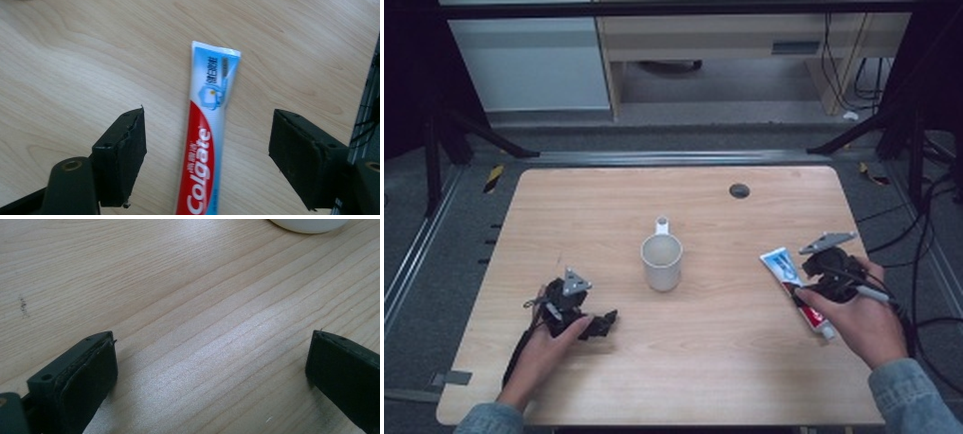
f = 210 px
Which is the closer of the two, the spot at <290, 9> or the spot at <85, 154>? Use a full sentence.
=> Comparing the spot at <290, 9> and the spot at <85, 154>, the smaller distance from the camera belongs to the spot at <85, 154>.
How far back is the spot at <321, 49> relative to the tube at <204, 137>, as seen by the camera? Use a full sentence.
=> From the viewpoint, the spot at <321, 49> is farther than the tube at <204, 137> by approximately 9.6 cm.
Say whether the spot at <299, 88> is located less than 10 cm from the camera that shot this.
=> No
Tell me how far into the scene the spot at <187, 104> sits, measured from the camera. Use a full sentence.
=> The estimated depth of the spot at <187, 104> from the camera is 22.4 cm.
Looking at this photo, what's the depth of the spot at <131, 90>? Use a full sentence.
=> Along the camera's viewing axis, the spot at <131, 90> is 21.6 cm out.
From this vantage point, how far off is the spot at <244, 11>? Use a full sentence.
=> Measured from the camera, the spot at <244, 11> is 27.8 cm away.
